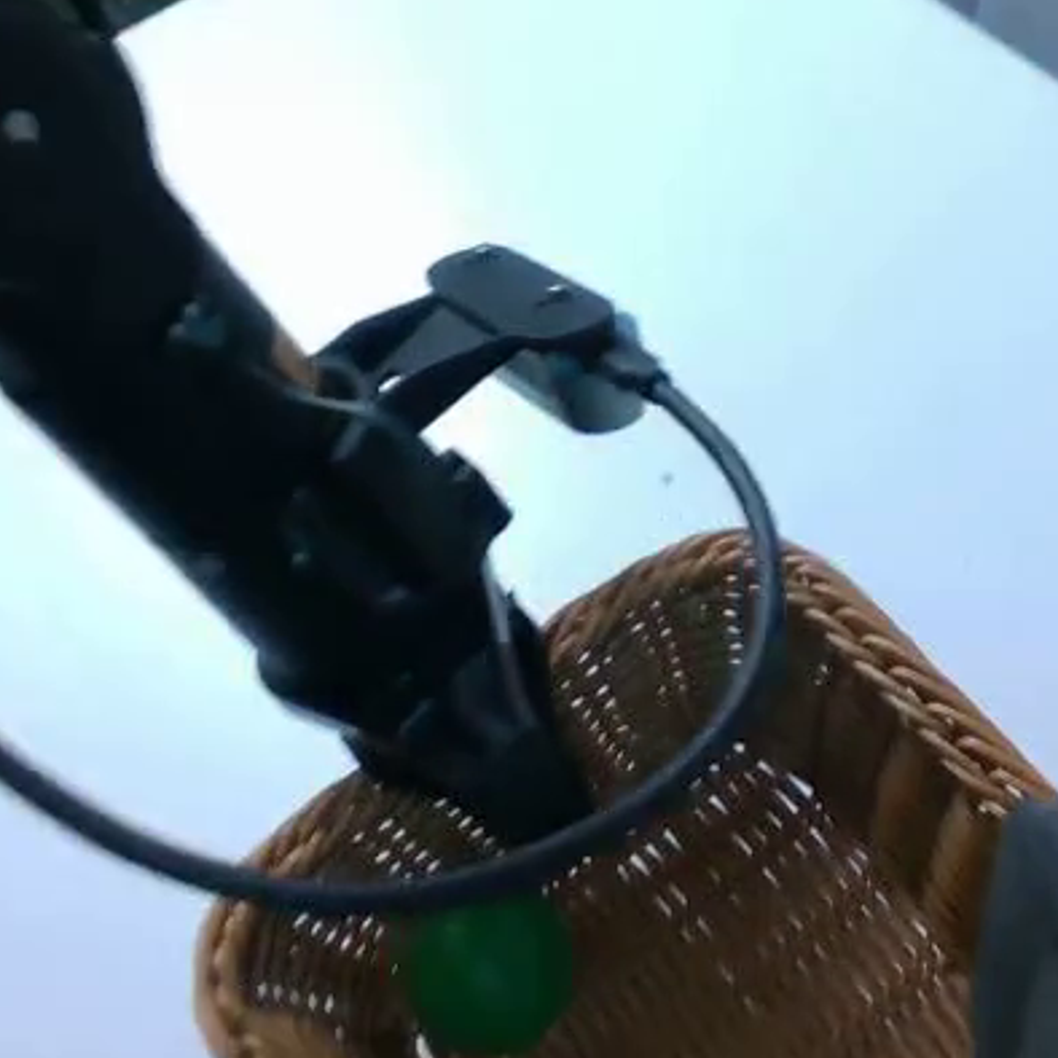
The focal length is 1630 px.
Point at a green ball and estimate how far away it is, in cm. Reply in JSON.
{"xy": [490, 970], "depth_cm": 46.7}
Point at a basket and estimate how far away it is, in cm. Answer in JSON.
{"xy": [788, 925], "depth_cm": 50.8}
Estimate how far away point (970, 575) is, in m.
0.580
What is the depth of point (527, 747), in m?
0.404
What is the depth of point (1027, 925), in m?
0.110
